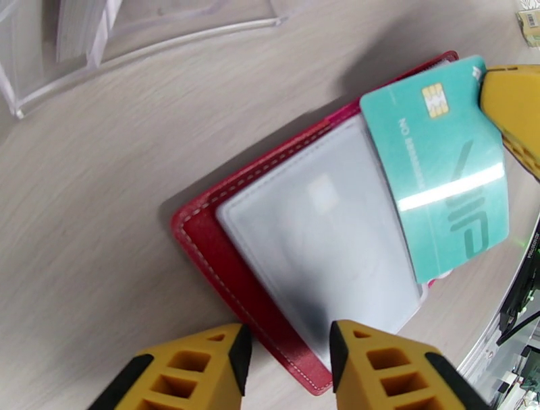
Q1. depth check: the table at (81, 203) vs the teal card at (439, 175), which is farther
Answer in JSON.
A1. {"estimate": "teal card"}

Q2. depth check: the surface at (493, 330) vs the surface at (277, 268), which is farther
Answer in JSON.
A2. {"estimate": "surface at (493, 330)"}

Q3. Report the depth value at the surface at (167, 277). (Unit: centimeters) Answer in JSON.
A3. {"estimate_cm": 7.6}

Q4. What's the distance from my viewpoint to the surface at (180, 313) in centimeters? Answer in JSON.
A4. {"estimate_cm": 7.9}

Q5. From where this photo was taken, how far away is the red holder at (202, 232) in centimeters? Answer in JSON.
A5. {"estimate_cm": 7.7}

